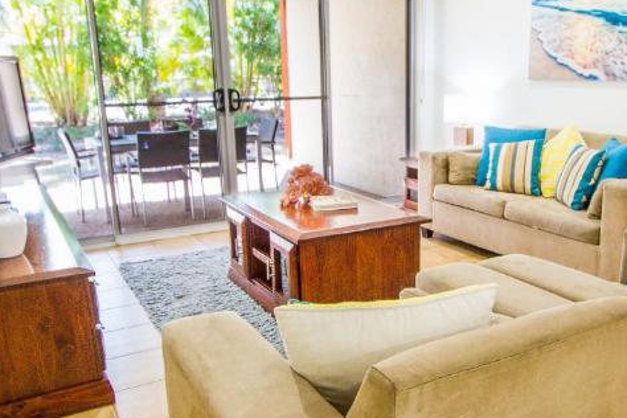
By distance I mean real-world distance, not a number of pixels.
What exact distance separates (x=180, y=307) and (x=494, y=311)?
2257mm

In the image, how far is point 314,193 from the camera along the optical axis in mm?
3559

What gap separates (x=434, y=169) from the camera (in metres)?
4.64

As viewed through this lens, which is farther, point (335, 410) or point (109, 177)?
point (109, 177)

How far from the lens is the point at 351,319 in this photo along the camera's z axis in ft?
4.14

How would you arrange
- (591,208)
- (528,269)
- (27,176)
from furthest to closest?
1. (27,176)
2. (591,208)
3. (528,269)

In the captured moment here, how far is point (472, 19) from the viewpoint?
5352 mm

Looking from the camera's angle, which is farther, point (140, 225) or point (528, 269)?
point (140, 225)

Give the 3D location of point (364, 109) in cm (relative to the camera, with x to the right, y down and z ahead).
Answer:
(52, -96, 615)

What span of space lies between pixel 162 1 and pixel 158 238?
1.79 m

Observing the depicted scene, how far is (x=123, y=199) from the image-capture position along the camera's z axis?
20.0 feet

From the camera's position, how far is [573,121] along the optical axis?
4.41 meters

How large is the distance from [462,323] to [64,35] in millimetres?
4313

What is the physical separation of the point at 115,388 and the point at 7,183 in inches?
99.0

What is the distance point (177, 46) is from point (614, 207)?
11.3 feet

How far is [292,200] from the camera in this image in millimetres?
3543

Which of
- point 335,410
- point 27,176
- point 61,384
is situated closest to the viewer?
point 335,410

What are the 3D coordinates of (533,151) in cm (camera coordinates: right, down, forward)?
(151, -39, 416)

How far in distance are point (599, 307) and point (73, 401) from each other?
2.12 m

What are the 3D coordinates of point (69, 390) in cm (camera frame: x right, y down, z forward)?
(-93, 71, 259)

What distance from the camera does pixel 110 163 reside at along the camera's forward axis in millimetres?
4954

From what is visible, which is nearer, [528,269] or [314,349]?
[314,349]

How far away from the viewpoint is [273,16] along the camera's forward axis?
18.1 ft
